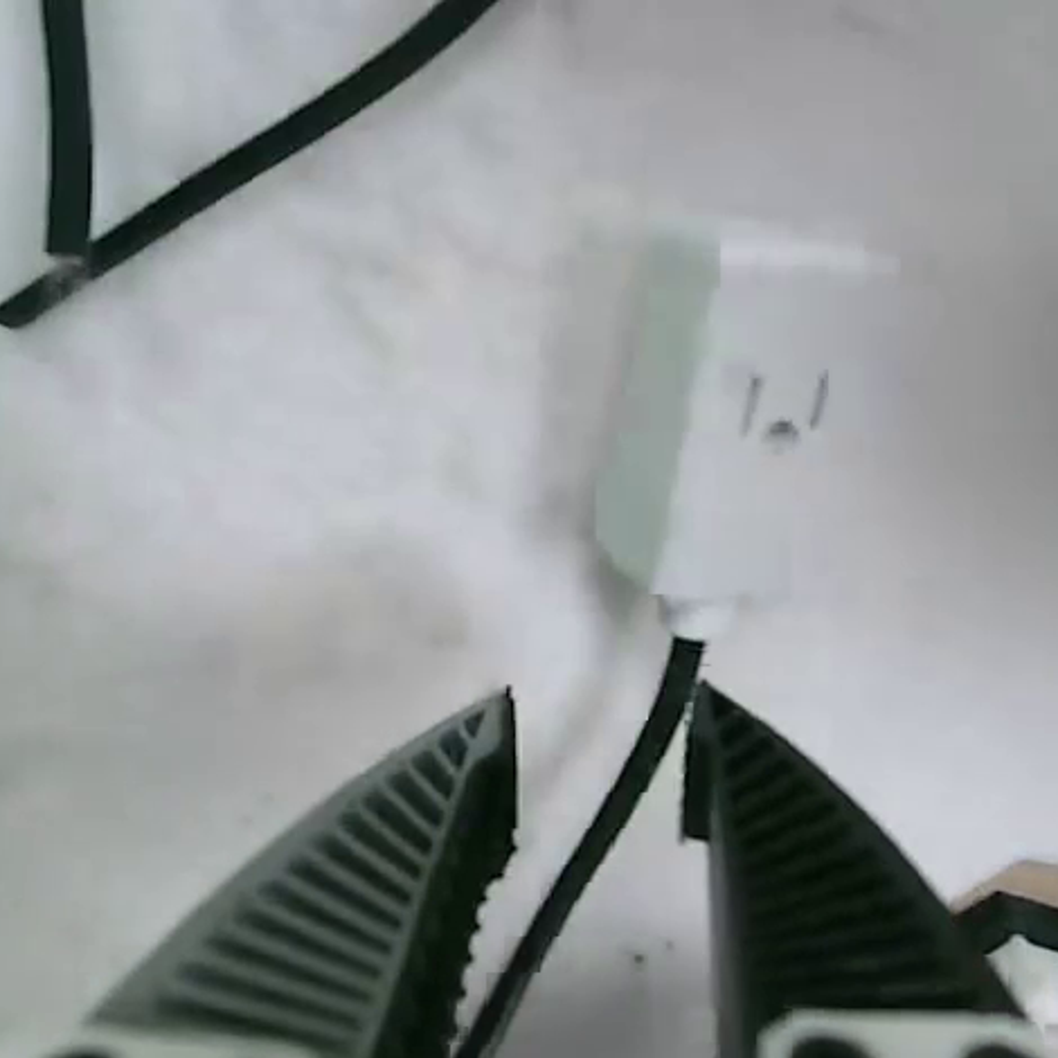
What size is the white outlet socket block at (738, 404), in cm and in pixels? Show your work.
Real size ≈ 6.2 cm
Endpoints: (695, 636), (771, 236)
Size in the image = √((771 - 695)² + (636 - 236)²) = 407 px
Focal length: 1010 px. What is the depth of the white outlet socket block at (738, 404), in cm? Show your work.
Depth = focal length · real size / size in the image = 1010 · 6.2 / 407 = 15.4 cm
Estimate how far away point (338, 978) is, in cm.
8.3
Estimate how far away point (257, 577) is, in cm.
16.7
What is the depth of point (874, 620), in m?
0.17
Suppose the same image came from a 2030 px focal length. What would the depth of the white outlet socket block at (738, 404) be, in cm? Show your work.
Depth = focal length · real size / size in the image = 2030 · 6.2 / 407 = 30.9 cm
